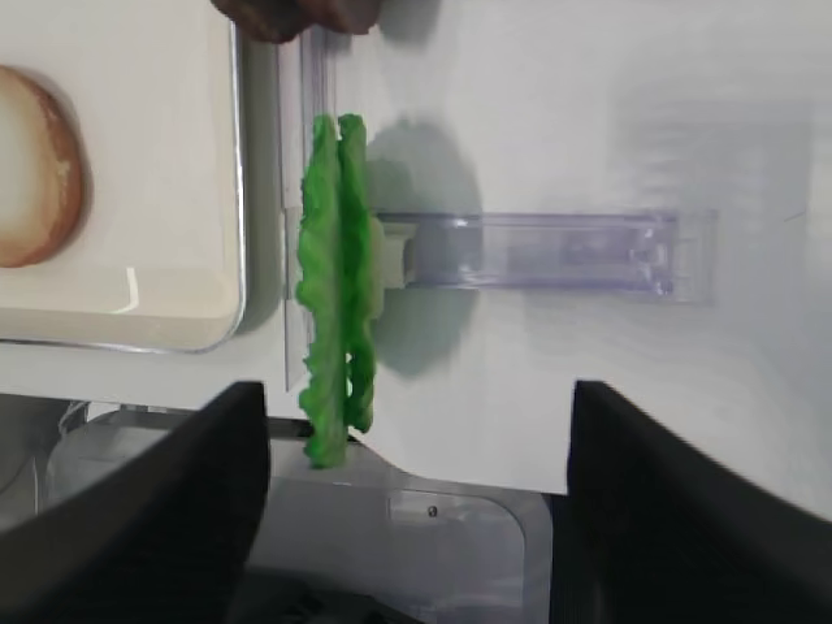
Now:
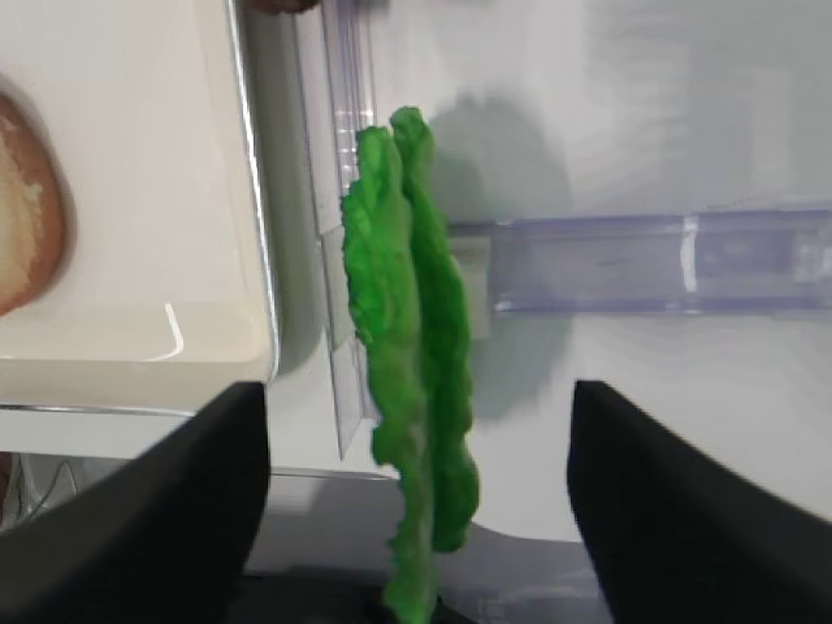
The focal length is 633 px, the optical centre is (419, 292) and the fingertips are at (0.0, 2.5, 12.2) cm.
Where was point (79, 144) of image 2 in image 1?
[103, 135]
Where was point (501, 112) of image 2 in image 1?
[427, 131]
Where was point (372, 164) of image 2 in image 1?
[315, 136]
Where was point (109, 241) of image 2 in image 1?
[118, 212]
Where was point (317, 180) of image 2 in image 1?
[285, 169]
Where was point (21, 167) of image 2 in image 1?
[56, 148]
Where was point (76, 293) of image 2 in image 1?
[86, 251]
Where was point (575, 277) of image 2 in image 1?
[480, 260]
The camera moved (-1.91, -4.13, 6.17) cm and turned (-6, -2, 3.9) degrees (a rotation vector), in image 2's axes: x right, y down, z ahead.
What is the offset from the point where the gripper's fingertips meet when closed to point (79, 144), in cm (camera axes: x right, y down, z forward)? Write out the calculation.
Match in image 1: (103, 135)
Lens distortion: small
With the camera's turn undone = (103, 135) rotated by (6, 2, -3.9) degrees = (109, 88)
Parallax in y = 88 − 144 = -56 px
Pixels from centre = 88 − 292 = -204 px
Depth = (focal length × move down − pixels from centre × move ahead) / parallax = (633 × (-4.13) − (-204) × 6.17) / (-56) = (-2614.29 − (-1258.68)) / (-56) = -1355.61 / (-56) = 24.2 cm
Right of the camera ≈ -12.9 cm
Down from the camera ≈ -5.5 cm
Offset = (right, down, depth) − fingertips = (-12.9, -5.5, 24.2) − (0.0, 2.5, 12.2) = (-12.9, -8.0, 12.0) cm
Between the fingers? no
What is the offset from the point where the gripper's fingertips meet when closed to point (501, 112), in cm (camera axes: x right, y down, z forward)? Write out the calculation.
Match in image 1: (427, 131)
Lens distortion: small
With the camera's turn undone = (427, 131) rotated by (6, 2, -3.9) degrees = (436, 57)
Parallax in x = 436 − 501 = -65 px
Pixels from centre = 436 − 419 = 17 px
Depth = (focal length × move right − pixels from centre × move ahead) / parallax = (633 × (-1.91) − 17 × 6.17) / (-65) = (-1209.03 − 104.89) / (-65) = -1313.92 / (-65) = 20.2 cm
Right of the camera = (x − centre x) × depth / focal length = (501 − 419) × 20.2 / 633 = 2.6 cm
Down from the camera = (y − centre y) × depth / focal length = (112 − 292) × 20.2 / 633 = -5.7 cm
Offset = (right, down, depth) − fingertips = (2.6, -5.7, 20.2) − (0.0, 2.5, 12.2) = (2.6, -8.2, 8.0) cm
Between the fingers? no
